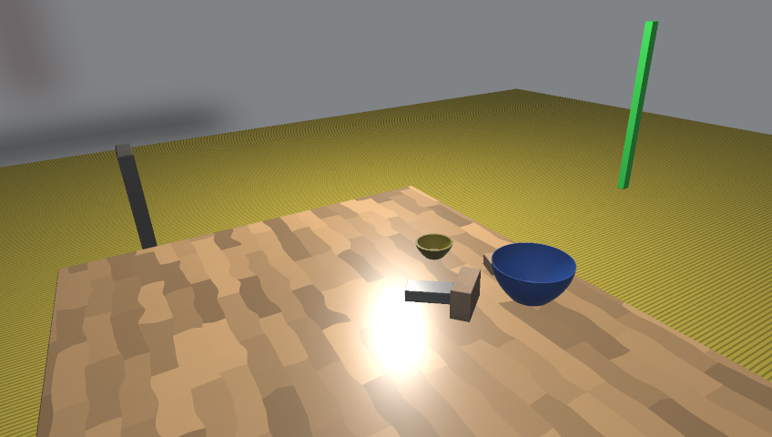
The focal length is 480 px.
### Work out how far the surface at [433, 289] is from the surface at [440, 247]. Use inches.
about 8.2 in

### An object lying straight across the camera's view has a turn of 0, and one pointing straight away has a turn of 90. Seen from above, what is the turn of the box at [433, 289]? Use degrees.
about 10 degrees

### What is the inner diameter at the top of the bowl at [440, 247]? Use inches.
about 3.0 in

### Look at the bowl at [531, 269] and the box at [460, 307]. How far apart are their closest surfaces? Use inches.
about 0.9 in

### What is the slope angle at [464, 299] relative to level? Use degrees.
about 90 degrees

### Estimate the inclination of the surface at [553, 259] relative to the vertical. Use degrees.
about 19 degrees

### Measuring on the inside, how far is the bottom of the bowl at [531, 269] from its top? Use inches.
about 2.7 in

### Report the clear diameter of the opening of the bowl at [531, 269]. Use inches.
about 6.0 in

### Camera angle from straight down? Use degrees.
about 66 degrees

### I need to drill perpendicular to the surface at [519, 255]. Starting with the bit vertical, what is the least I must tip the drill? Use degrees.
about 70 degrees

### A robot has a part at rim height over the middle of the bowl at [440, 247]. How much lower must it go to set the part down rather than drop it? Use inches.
about 1.1 in

